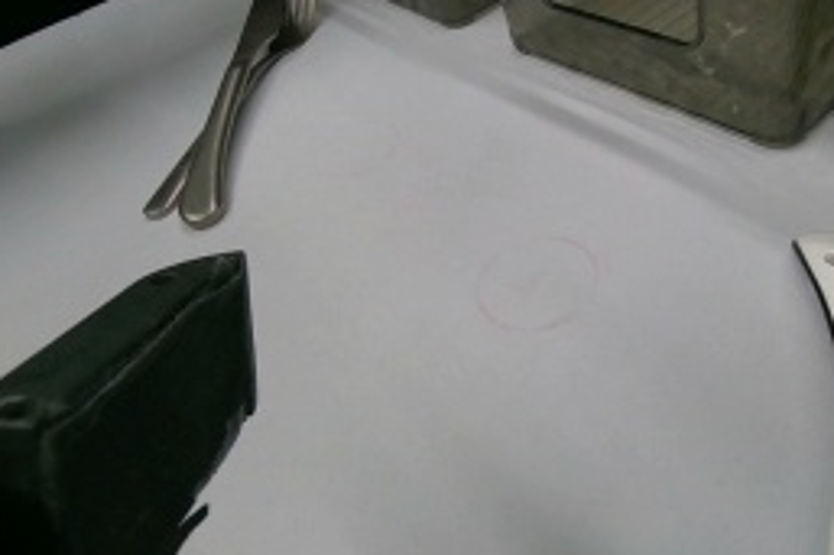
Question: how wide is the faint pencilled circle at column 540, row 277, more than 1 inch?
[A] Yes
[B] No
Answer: [A]

